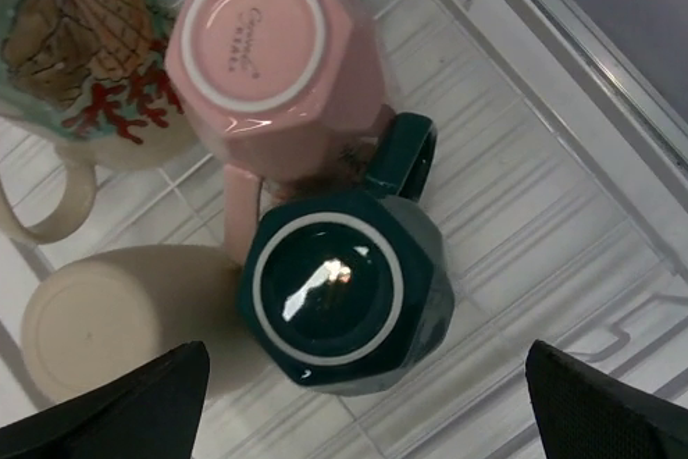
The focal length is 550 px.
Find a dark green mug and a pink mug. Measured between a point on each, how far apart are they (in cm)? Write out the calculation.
Dark green mug: at (346, 298), depth ≈ 16.5 cm
Pink mug: at (275, 68), depth ≈ 17.1 cm
Difference in the image plane ≈ 7.5 cm
Depth difference = 17.1 − 16.5 = 0.6 cm
Total distance = √(difference in the image plane² + depth difference²) = √(7.5² + 0.6²) = 7.5 cm
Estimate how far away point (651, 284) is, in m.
0.30
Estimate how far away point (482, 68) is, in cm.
31.7
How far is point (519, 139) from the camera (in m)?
0.31
